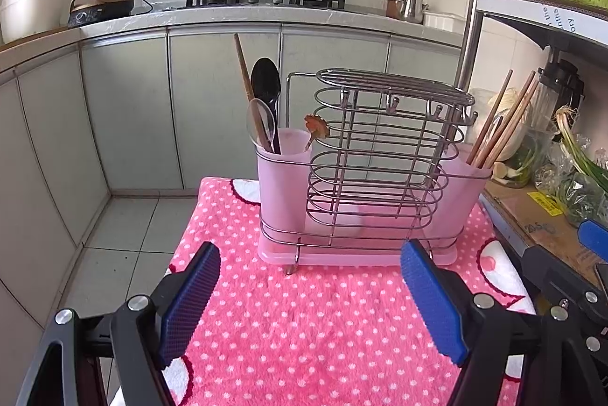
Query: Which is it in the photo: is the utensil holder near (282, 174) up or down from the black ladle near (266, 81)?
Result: Down
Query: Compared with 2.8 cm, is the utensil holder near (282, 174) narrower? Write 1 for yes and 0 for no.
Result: 0
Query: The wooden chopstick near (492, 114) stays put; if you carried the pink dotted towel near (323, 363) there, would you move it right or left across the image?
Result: Right
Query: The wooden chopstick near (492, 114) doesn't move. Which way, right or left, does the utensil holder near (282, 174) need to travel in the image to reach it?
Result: Right
